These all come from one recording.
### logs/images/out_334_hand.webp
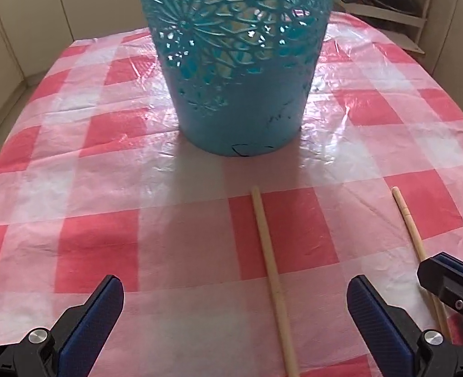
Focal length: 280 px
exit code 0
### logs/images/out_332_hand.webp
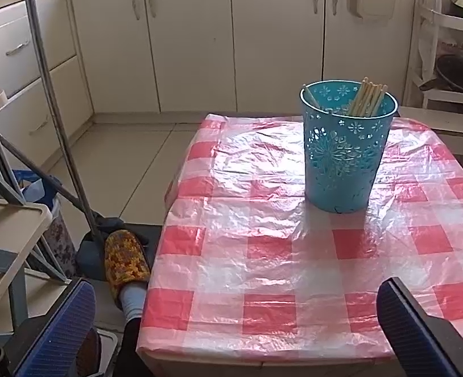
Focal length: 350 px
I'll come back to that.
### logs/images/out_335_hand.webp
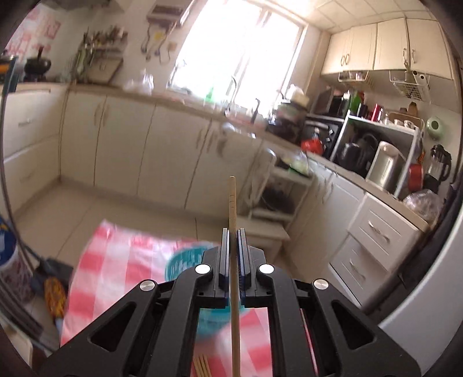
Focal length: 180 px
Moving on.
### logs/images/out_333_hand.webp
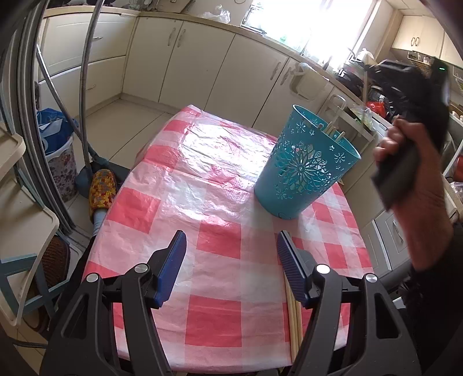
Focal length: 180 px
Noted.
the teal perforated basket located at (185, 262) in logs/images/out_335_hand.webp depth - 249 mm
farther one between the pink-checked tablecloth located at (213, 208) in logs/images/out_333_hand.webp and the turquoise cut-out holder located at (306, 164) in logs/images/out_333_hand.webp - the pink-checked tablecloth
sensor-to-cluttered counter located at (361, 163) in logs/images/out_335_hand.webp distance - 986 mm
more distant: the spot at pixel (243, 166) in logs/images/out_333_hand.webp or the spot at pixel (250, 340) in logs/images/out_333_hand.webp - the spot at pixel (243, 166) in logs/images/out_333_hand.webp
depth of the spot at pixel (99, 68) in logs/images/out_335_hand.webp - 979 mm
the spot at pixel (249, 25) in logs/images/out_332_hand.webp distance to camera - 1311 mm
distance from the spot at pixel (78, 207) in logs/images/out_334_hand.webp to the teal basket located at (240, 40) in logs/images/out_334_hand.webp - 148 mm
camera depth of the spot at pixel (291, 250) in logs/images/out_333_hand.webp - 92 mm
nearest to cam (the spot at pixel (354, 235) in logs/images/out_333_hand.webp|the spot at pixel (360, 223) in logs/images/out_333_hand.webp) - the spot at pixel (354, 235) in logs/images/out_333_hand.webp
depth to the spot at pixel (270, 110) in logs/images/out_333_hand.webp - 1143 mm
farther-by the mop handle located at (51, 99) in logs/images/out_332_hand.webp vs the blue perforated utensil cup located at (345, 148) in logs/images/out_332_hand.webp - 181 mm
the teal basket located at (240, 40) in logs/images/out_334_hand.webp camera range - 121 mm
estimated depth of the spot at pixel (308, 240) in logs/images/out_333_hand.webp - 278 mm
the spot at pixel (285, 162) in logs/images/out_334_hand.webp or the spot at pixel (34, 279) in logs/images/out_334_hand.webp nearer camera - the spot at pixel (34, 279) in logs/images/out_334_hand.webp
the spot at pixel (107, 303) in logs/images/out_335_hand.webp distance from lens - 218 mm
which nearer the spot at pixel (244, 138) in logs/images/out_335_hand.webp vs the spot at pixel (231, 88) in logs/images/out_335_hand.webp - the spot at pixel (244, 138) in logs/images/out_335_hand.webp
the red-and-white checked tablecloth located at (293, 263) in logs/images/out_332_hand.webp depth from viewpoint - 419 mm
